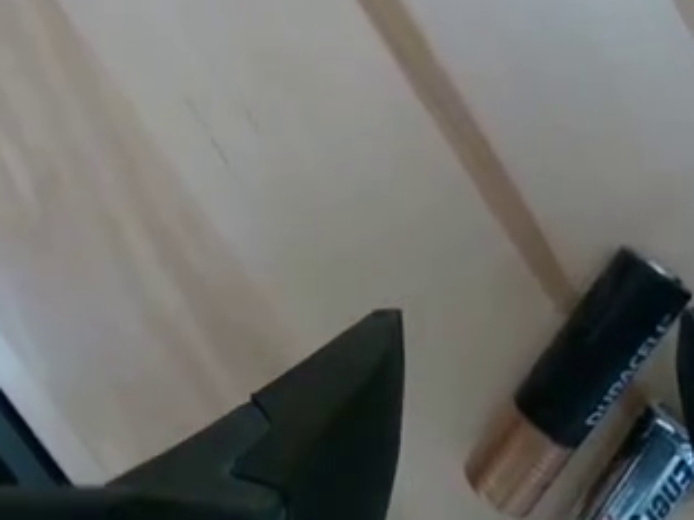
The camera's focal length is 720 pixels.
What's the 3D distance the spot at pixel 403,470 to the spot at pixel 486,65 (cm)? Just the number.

7.5

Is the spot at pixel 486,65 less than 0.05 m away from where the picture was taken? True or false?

false

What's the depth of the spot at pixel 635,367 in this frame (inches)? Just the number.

4.5

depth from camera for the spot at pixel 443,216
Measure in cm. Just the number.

12.3

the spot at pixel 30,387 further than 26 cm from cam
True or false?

false

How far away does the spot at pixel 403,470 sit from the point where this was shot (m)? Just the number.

0.136

